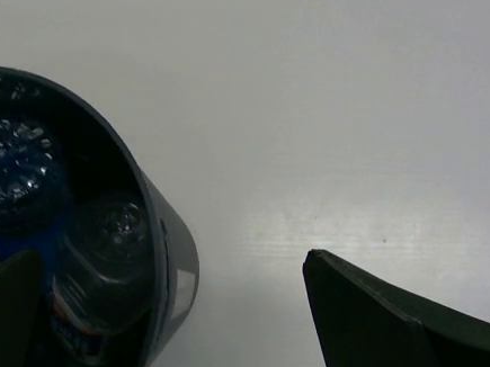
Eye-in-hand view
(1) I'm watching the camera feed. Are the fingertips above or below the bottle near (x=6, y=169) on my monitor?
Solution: Below.
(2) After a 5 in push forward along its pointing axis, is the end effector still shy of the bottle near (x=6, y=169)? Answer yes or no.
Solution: No.
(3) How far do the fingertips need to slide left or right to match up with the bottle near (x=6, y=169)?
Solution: 8.8 cm to the left.
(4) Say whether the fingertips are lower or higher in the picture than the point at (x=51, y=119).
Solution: Lower.
